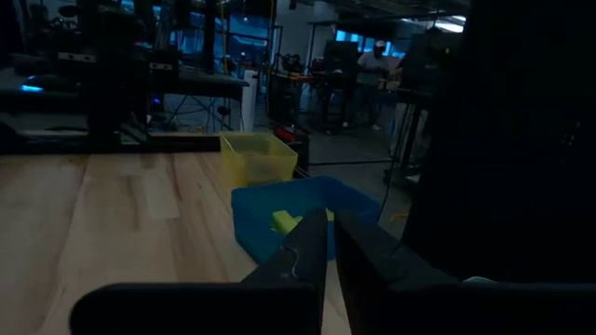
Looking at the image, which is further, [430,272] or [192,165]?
[192,165]

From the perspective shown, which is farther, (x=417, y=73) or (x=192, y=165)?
(x=417, y=73)

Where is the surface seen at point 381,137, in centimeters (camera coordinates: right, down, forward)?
(129.5, -51.7, 486.9)

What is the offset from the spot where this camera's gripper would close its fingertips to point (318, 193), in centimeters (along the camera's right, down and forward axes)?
(2.0, 2.1, 39.8)

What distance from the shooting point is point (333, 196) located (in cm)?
50.0

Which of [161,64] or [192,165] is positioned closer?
[161,64]

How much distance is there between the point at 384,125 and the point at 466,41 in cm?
352.4

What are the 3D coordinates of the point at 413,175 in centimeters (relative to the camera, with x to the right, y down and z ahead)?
(117.3, 6.2, 316.3)

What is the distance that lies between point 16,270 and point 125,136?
418 millimetres

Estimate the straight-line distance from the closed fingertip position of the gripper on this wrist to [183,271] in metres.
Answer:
0.29

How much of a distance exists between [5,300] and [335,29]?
16.373 feet

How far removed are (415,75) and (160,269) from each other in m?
2.90

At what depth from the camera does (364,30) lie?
4.66 m

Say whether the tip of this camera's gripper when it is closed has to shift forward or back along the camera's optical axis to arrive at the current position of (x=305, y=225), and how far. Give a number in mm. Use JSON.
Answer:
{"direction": "back", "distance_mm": 20}

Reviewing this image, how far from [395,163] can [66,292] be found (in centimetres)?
349.1

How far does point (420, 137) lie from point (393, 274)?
3.32 m

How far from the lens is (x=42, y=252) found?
0.34 metres

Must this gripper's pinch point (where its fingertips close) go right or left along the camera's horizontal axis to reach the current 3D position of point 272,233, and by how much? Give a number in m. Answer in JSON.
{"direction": "left", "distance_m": 0.041}

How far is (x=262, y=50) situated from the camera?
4533 mm

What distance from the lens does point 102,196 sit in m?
0.48

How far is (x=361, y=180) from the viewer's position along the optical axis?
3.08 m

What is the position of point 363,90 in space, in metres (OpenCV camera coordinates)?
(0.967, -1.210, 4.654)

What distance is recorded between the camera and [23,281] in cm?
30.0

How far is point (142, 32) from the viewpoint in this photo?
1.741ft

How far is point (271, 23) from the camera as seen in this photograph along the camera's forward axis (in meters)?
4.43

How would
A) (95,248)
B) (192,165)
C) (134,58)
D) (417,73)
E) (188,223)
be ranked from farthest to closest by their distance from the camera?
1. (417,73)
2. (192,165)
3. (134,58)
4. (188,223)
5. (95,248)

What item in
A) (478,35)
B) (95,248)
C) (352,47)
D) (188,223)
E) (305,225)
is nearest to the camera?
(305,225)
